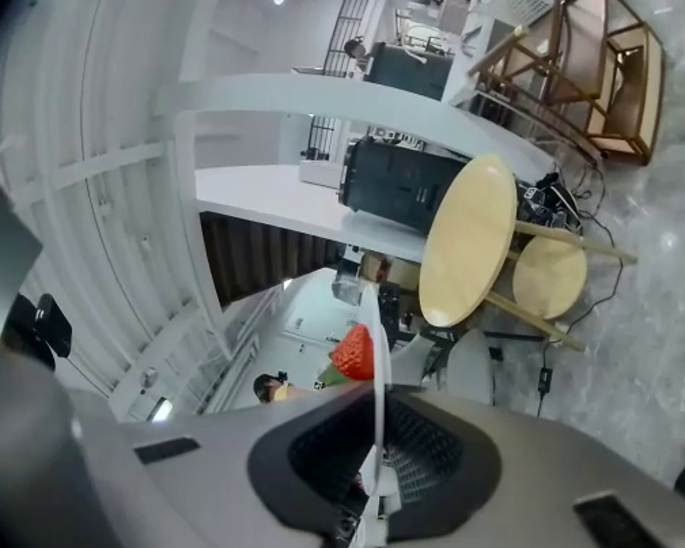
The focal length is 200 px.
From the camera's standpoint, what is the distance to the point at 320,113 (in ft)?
2.14

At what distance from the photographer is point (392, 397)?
0.09 metres

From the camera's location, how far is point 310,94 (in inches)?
24.22

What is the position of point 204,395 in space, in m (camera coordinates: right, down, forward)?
(-1.961, 1.621, 2.403)

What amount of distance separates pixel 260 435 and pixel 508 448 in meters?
0.09

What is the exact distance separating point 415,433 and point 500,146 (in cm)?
90.1

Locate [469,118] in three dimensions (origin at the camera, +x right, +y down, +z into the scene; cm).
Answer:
(42.0, -55.4, 54.0)

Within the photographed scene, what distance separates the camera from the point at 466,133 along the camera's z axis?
56.9cm

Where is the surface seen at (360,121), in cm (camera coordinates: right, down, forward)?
(4.9, -54.4, 64.6)

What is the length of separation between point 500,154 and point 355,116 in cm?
55.0

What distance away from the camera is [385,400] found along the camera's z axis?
0.307 ft

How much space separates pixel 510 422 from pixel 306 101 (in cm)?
91.6

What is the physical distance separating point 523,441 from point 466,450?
0.070 feet

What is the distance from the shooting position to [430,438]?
6.4cm

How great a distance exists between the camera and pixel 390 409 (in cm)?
9.2

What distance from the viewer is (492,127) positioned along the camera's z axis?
1.731 feet

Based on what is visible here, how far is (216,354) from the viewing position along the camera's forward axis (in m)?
2.64
